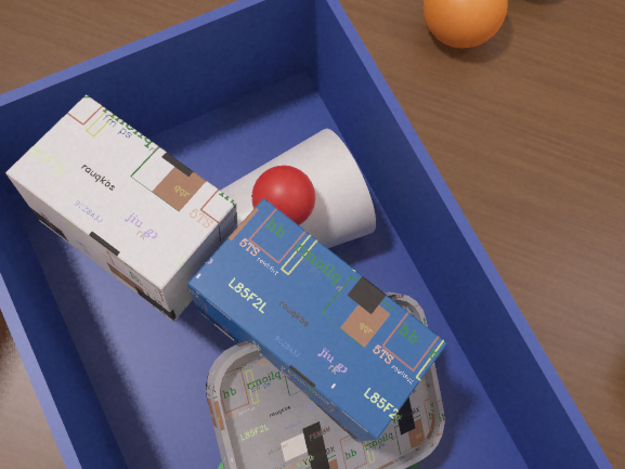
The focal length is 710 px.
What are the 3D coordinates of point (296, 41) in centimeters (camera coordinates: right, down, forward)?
(-1.2, -14.2, 52.4)

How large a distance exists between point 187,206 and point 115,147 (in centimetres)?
5.4

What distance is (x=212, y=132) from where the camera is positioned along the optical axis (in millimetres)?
554

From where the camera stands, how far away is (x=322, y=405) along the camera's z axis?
400mm

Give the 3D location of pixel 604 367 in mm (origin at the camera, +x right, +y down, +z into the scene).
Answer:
(217, 99, 523)

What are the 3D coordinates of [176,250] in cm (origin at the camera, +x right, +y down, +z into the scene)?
(-7.3, 0.9, 37.9)

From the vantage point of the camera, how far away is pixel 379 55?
1.920 ft

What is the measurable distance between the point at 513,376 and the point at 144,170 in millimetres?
257

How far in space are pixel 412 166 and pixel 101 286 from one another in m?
0.240

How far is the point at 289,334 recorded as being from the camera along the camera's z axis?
368 millimetres

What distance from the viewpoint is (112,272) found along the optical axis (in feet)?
1.419

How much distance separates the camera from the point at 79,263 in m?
0.519

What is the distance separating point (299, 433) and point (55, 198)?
0.190m

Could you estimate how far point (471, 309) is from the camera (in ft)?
1.512

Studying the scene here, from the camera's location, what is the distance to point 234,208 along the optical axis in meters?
0.396

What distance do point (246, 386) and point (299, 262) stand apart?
0.077 meters

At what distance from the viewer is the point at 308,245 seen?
38.3 cm

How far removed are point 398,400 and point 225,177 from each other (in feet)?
0.816
